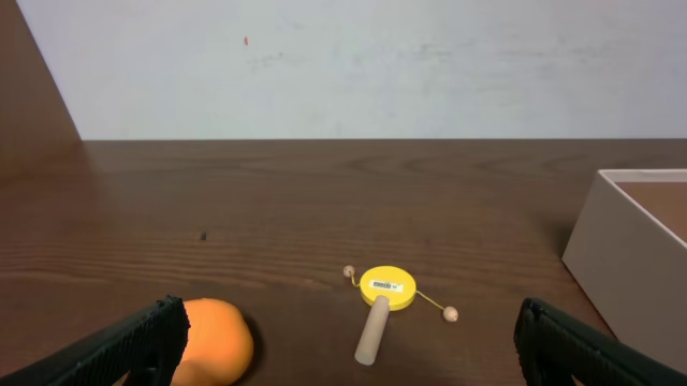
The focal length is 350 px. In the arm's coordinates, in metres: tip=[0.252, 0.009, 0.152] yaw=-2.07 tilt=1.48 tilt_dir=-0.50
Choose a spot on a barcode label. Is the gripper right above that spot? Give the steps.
Barcode label: pixel (378, 284)
Where the gripper would land: below the picture
Offset right in the picture: about 0.026 m
Offset up in the picture: about 0.160 m
Picture right, in the arm's axes = (cos(yaw), sin(yaw)) = (cos(-2.07), sin(-2.07)) = (-0.479, -0.878)
Picture up, in the arm's axes = (-sin(yaw), cos(yaw)) = (0.878, -0.479)
Move = offset right * picture right + offset up * picture up = 0.026 * (-0.479, -0.878) + 0.160 * (0.878, -0.479) = (0.128, -0.099) m
Target = tip + move = (0.252, 0.009) + (0.128, -0.099) = (0.380, -0.090) m
Distance to move = sqrt(0.128^2 + (-0.099)^2) = 0.162 m
Lined up (within 0.02 m)? 0.162 >= 0.02, so no
